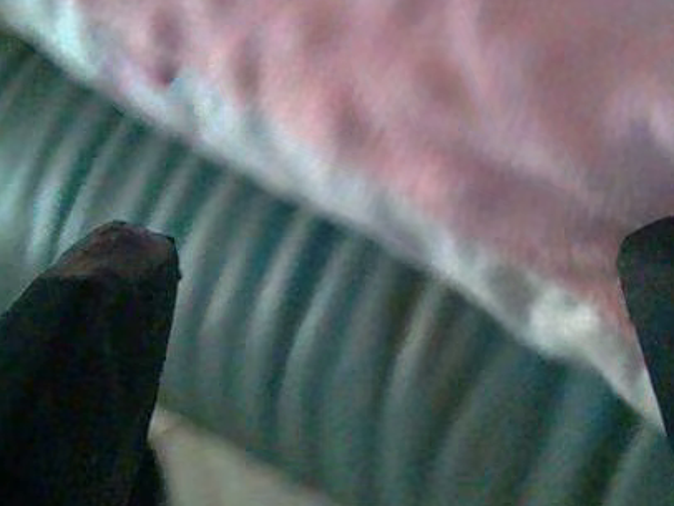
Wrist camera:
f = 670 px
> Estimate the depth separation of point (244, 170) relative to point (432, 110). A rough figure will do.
~6 centimetres
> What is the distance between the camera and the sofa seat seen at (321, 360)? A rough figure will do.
~16 centimetres
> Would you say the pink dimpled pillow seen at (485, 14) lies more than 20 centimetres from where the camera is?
no
